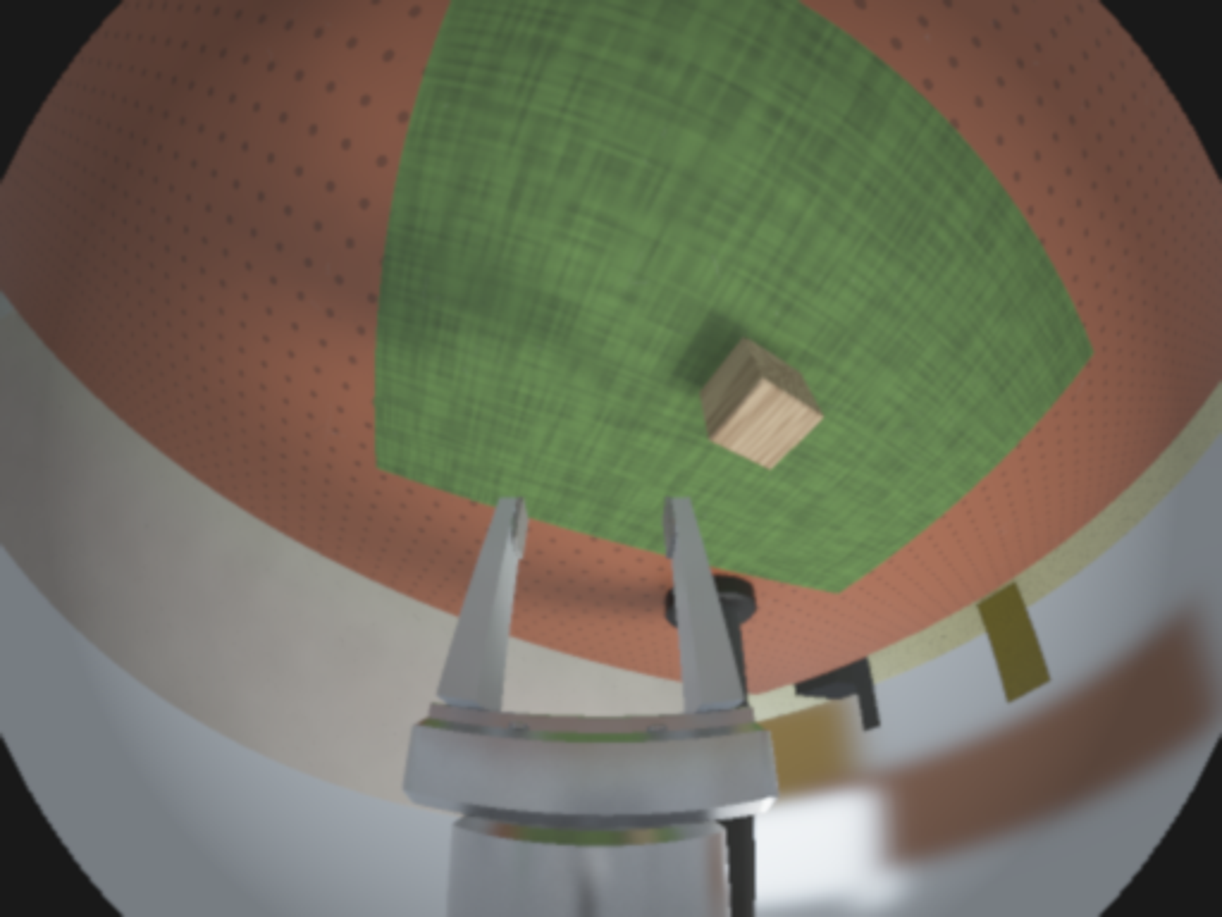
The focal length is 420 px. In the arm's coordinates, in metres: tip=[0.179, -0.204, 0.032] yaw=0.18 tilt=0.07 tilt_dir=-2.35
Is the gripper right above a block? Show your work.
Block: pixel (757, 404)
Where the gripper would land: (607, 379)
Error right in the image ≈ 0.069 m
Error up in the image ≈ 0.017 m, ignoring height (the point only appears below the landing spot because of the viewpoint)
Image right, in the arm's axes = (cos(yaw), sin(yaw)) = (cos(0.18), sin(0.18)) = (0.984, 0.179)
Image up, in the arm's axes = (-sin(yaw), cos(yaw)) = (-0.179, 0.984)
Move = error right · image right + error up · image up = 0.069 · (0.984, 0.179) + 0.017 · (-0.179, 0.984) = (0.065, 0.029) m
New position = tip + move = (0.179, -0.204) + (0.065, 0.029) = (0.244, -0.175) m
Distance to move = √(0.065² + 0.029²) = 0.071 m
Lined up (within 0.02 m)? 0.071 ≥ 0.02, so no
